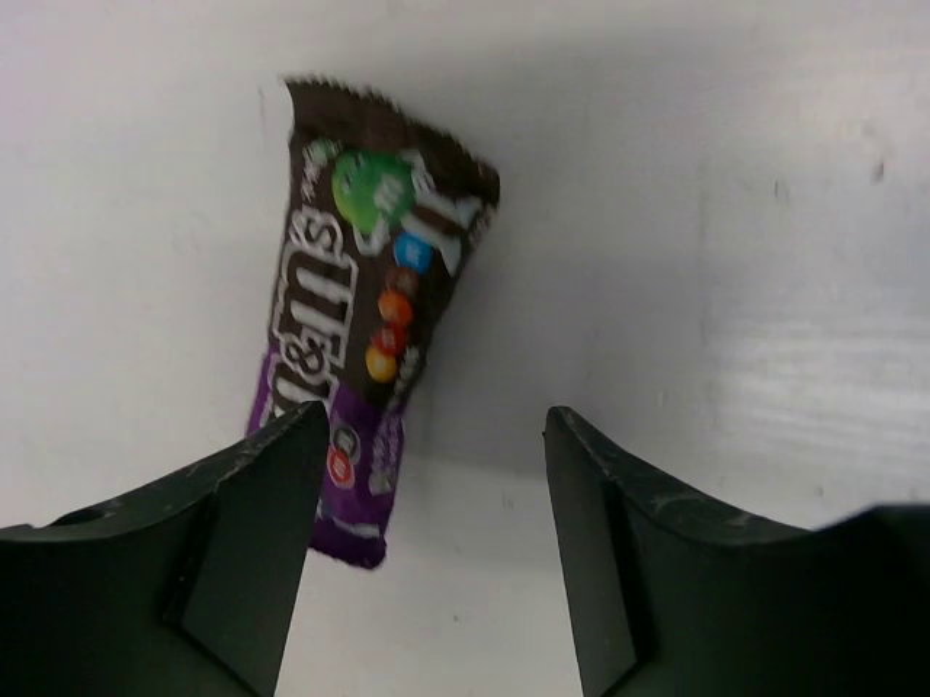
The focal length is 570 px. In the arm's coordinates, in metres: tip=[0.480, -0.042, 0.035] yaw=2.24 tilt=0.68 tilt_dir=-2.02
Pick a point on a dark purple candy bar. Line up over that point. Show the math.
Dark purple candy bar: pixel (364, 327)
Where the gripper would land: (448, 403)
Gap right in the picture ≈ -0.014 m
Gap up in the picture ≈ 0.025 m
Picture right, in the arm's axes = (cos(yaw), sin(yaw)) = (cos(2.24), sin(2.24)) = (-0.620, 0.784)
Picture up, in the arm's axes = (-sin(yaw), cos(yaw)) = (-0.784, -0.620)
Move = gap right × picture right + gap up × picture up = -0.014 × (-0.620, 0.784) + 0.025 × (-0.784, -0.620) = (-0.011, -0.026) m
Target = tip + move = (0.480, -0.042) + (-0.011, -0.026) = (0.469, -0.068) m
Distance to move = √((-0.011)² + (-0.026)²) = 0.028 m
Lined up before the move (within 0.02 m)? 0.028 ≥ 0.02, so no
